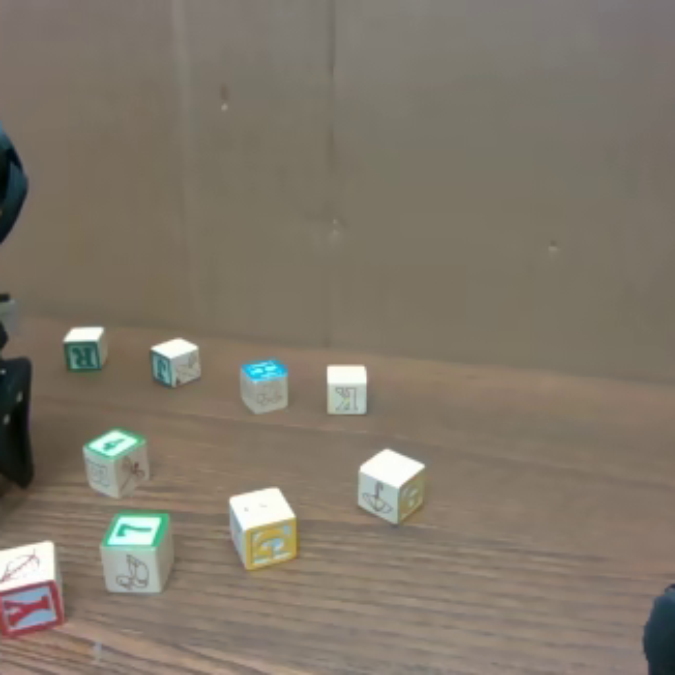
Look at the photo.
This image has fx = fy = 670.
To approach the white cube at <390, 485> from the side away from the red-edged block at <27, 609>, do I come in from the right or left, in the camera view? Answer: right
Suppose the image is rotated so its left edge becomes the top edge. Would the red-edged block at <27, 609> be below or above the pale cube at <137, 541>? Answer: above
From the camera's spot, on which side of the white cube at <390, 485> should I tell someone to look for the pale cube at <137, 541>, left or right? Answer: left
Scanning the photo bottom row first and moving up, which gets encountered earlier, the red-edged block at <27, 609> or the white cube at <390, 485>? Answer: the red-edged block
